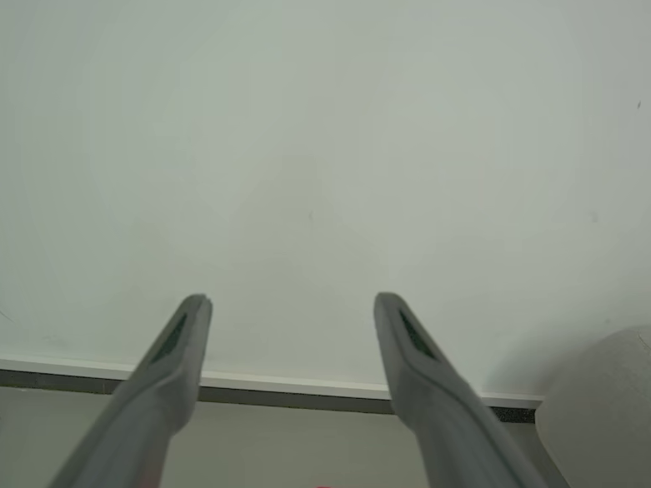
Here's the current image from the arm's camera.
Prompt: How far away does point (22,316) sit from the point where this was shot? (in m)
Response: about 0.593 m

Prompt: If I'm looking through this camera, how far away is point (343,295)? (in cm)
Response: about 66.2 cm

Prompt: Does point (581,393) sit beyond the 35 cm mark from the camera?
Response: yes

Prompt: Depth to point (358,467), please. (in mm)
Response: about 671 mm

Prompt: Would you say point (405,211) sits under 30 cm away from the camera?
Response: no

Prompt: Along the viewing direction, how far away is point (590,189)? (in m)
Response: about 0.640 m

